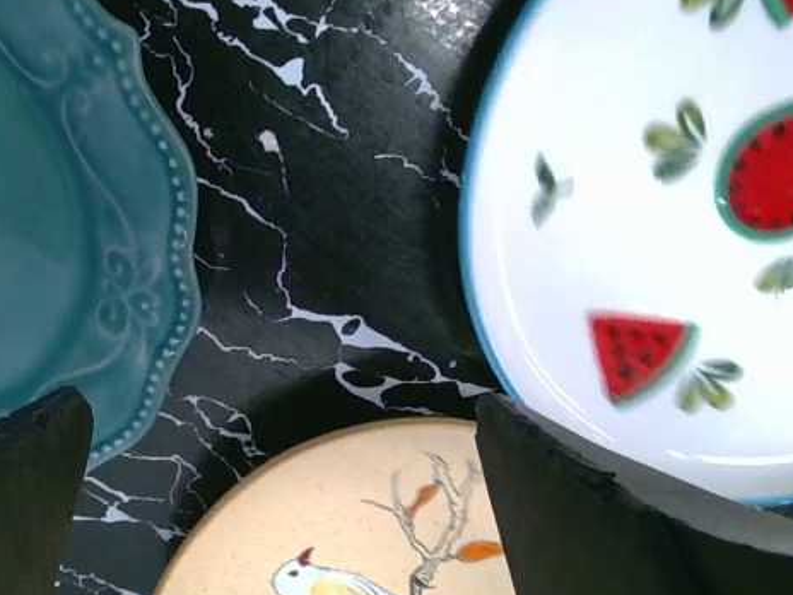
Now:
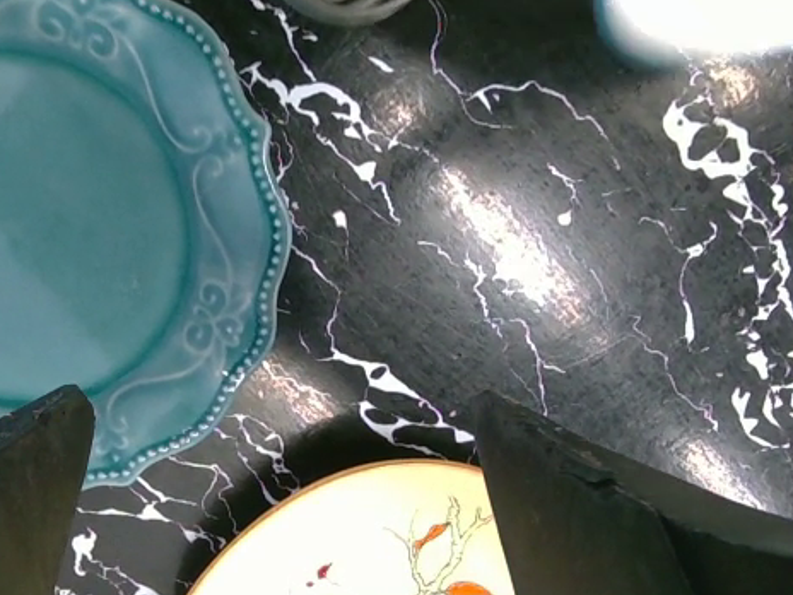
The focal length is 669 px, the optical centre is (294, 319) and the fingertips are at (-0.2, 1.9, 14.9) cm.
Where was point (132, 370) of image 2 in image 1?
[49, 366]
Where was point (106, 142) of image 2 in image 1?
out of view
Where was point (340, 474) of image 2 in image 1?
[309, 443]
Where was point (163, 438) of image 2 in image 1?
[102, 437]
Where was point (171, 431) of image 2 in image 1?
[103, 433]
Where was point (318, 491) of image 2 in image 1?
[286, 464]
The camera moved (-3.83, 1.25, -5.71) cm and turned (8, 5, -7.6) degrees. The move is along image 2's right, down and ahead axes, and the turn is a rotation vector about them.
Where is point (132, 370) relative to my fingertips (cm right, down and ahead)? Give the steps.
In image 1: (49, 366)
Lens distortion: small
Corrected for the turn = (49, 366) rotated by (-8, -5, 7.6) degrees = (-35, 426)
Parallax in x = -35 - 132 = -167 px
Pixels from centre = -35 - 294 = -329 px
Depth = (focal length · move right - pixels from centre · move ahead) / parallax = (669 · (-3.83) - (-329) · (-5.71)) / (-167) = (-2562.27 - 1878.59) / (-167) = -4440.86 / (-167) = 26.6 cm
Right of the camera = (x - centre x) · depth / focal length = (132 - 294) · 26.6 / 669 = -6.4 cm
Down from the camera = (y - centre y) · depth / focal length = (370 - 319) · 26.6 / 669 = 2.0 cm
From the fingertips = (right, down, depth) - fingertips = (-6.4, 2.0, 26.6) - (-0.2, 1.9, 14.9) = (-6.2, 0.1, 11.7) cm
Is that point where the fingertips would close? no
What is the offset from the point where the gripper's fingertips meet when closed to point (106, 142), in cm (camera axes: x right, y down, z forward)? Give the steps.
In image 1: out of view, so can't triangulate
Estimated depth ≈ 24.5 cm
Right of the camera = (x - centre x) · depth / focal length = (106 - 294) · 24.5 / 669 = -6.9 cm
Down from the camera = (y - centre y) · depth / focal length = (142 - 319) · 24.5 / 669 = -6.5 cm
From the fingertips = (right, down, depth) - fingertips = (-6.9, -6.5, 24.5) - (-0.2, 1.9, 14.9) = (-6.7, -8.4, 9.6) cm
Is that point where the fingertips would close? no
